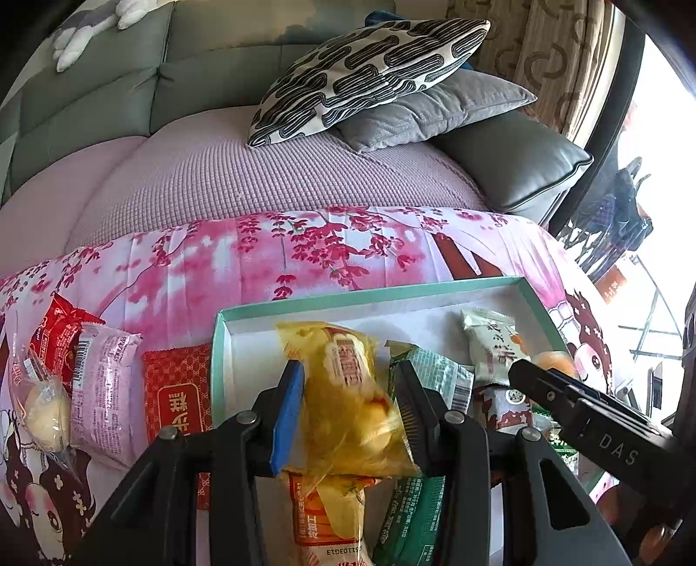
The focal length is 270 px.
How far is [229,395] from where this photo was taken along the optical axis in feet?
0.500

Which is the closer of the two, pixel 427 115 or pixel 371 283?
pixel 371 283

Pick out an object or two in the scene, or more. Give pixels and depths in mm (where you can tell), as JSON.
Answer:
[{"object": "tall glass window", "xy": [661, 144]}, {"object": "crinkled yellow plastic snack packet", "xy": [348, 392], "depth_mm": 119}]

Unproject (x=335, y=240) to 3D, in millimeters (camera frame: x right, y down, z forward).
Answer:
(-12, -58, 260)

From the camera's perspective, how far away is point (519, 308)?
0.244 meters

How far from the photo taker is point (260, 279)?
8.60 inches

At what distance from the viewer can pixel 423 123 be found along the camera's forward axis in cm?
37.4

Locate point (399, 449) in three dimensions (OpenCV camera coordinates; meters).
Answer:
(0.026, 0.074, 0.115)

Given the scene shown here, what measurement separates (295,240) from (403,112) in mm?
310

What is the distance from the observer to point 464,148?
0.432 m

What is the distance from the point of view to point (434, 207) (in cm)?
34.5

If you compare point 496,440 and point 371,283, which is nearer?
point 496,440

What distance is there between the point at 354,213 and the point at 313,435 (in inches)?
9.63

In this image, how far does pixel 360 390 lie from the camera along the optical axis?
120mm

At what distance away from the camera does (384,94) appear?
0.308 metres

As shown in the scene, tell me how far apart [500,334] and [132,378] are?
299 millimetres

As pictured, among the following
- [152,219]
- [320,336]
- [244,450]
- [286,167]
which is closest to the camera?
[244,450]

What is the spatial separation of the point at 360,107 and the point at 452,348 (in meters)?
0.362
